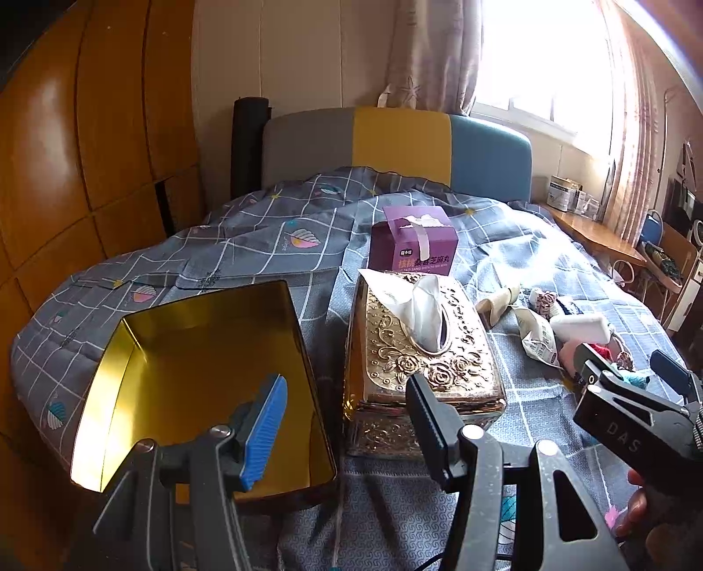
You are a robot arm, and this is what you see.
[INFO] the spot at (335, 503) z distance from camera (cm): 18.5
[INFO] Euclidean distance the spot at (570, 386) to the spot at (335, 503) (cm): 33.6
[INFO] the bed near (246, 237) depth estimate (cm): 54.1
[INFO] estimated depth of the open gold tin near (197, 377) (cm): 29.6
[INFO] depth to the tissue box near (421, 351) (cm): 18.8
[INFO] sensor-to-spot at (530, 216) distance (cm): 66.5
